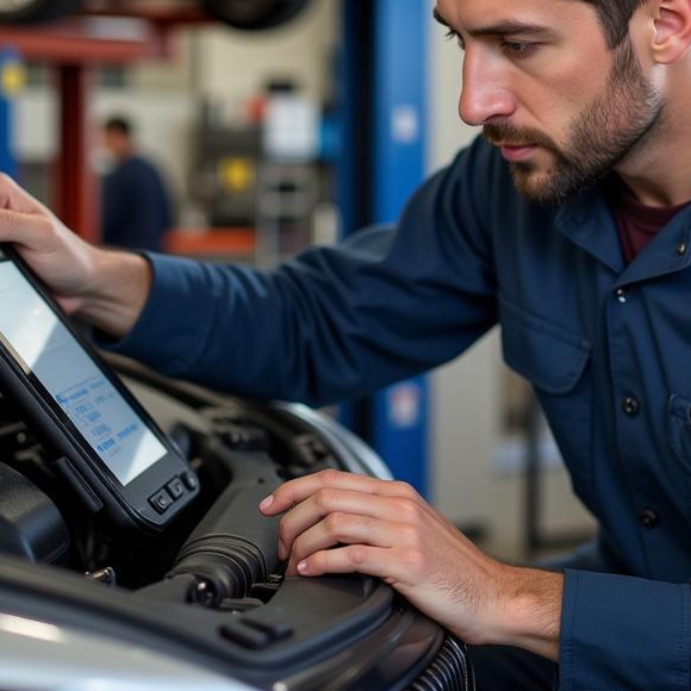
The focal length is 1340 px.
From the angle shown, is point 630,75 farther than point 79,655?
Yes

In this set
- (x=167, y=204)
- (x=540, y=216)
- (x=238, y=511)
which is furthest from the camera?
(x=167, y=204)

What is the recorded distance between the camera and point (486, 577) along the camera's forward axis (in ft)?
3.52

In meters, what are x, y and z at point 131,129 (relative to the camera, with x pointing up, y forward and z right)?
(1.18, 7.31, -1.17)

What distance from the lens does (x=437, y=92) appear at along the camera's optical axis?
153 inches

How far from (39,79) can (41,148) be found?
3.12 feet

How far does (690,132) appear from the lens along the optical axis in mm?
1322

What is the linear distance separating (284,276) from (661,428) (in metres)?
0.52

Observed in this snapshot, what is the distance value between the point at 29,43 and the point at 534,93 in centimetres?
312

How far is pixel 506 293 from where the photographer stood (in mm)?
1514

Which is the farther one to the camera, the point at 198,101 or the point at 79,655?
the point at 198,101

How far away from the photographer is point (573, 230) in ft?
4.53

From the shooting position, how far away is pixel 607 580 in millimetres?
1078

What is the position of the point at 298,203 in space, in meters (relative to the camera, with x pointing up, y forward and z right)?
(1.07, 10.07, -0.35)

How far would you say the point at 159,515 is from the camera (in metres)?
1.16

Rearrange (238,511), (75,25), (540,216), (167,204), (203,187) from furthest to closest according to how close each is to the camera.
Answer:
(203,187) → (167,204) → (75,25) → (540,216) → (238,511)

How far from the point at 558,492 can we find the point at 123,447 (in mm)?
3399

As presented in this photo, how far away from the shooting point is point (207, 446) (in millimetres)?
1419

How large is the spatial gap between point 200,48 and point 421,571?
1207cm

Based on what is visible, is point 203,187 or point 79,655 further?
point 203,187

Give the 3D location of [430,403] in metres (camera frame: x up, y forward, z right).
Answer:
(-0.17, 3.97, 0.25)

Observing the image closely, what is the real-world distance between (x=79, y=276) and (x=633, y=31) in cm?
63

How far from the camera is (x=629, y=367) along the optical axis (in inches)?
52.4
